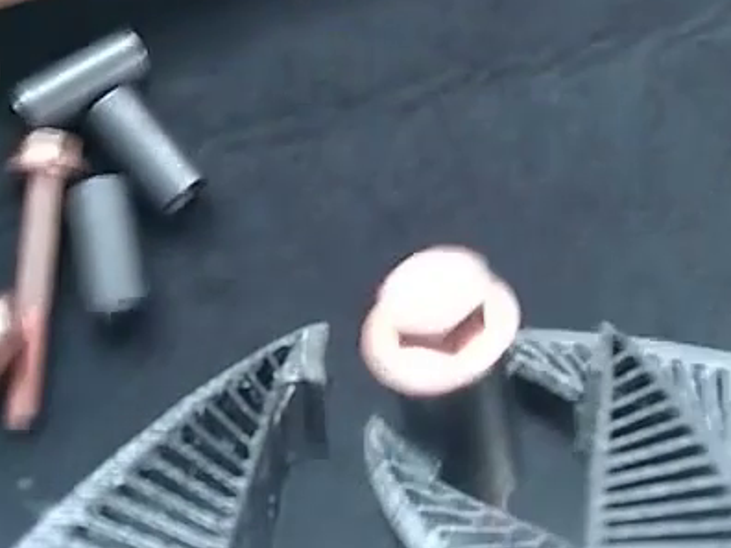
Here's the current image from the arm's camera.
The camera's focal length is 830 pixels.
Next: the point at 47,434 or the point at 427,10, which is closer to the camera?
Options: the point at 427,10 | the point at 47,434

the point at 47,434

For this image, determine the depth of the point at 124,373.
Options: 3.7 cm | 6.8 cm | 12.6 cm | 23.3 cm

23.3 cm

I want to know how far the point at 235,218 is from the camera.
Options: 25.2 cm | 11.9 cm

25.2 cm

